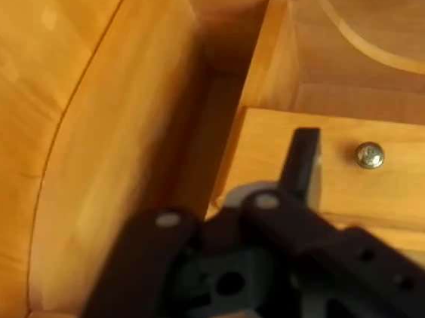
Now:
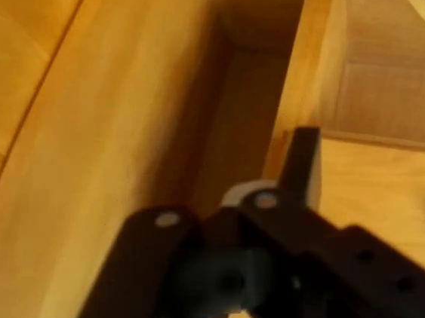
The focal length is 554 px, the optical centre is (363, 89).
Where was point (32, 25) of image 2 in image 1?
[83, 32]
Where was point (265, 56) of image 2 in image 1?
[237, 78]
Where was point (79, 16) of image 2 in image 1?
[110, 30]
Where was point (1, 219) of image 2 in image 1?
[60, 148]
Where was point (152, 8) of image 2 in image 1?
[155, 31]
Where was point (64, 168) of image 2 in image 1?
[96, 126]
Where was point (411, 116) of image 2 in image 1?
hidden
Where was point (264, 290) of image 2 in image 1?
on the gripper
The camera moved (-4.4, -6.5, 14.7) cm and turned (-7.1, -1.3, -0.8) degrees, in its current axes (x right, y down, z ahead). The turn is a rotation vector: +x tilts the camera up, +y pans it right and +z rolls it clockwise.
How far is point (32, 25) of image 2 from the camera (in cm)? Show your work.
In image 1: (83, 32)
Lens distortion: small
Without the rotation = (83, 32) rotated by (7.1, 1.3, 0.8) degrees = (94, -41)
Disparity in y = -41 − 25 = -66 px
Pixels from centre = -41 − 89 = -130 px
Depth = (focal length × move down − pixels from centre × move ahead) / disparity = (554 × (-6.5) − (-130) × 14.7) / (-66) = (-3601 − (-1911)) / (-66) = -1690 / (-66) = 25.6 cm
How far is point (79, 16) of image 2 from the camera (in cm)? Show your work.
In image 1: (110, 30)
Lens distortion: small
Without the rotation = (110, 30) rotated by (7.1, 1.3, 0.8) degrees = (121, -43)
Disparity in y = -43 − 16 = -59 px
Pixels from centre = -43 − 89 = -132 px
Depth = (focal length × move down − pixels from centre × move ahead) / disparity = (554 × (-6.5) − (-132) × 14.7) / (-59) = (-3601 − (-1940.4)) / (-59) = -1660.6 / (-59) = 28.1 cm
